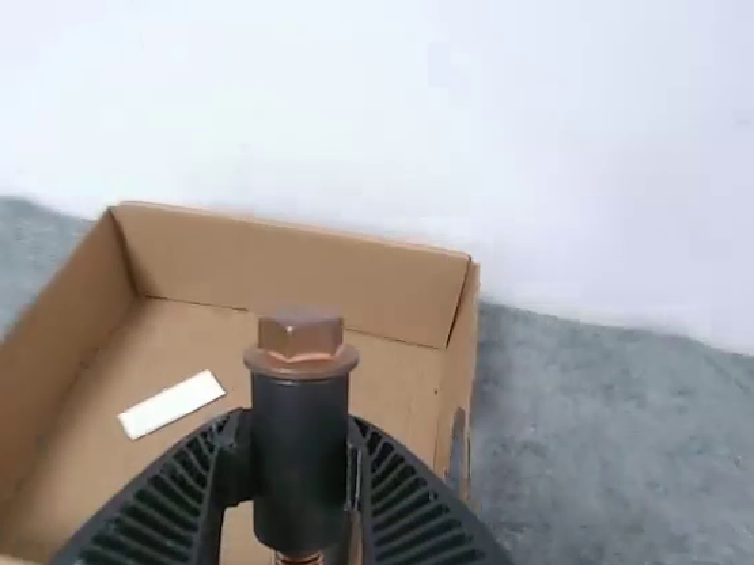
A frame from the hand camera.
Input: The white slip: how long? Measure in m. A rough figure will do. Digits only.
Output: 0.05
Input: How far away from the viewer does the upright sleeved bolt sit? Measure in m. A rough figure will do. Digits only.
Output: 0.11
Input: Distance from the white slip at (x=171, y=402) to the cardboard box at (x=294, y=265)? Measure in m. A rough figure will do. Digits only.
Output: 0.09
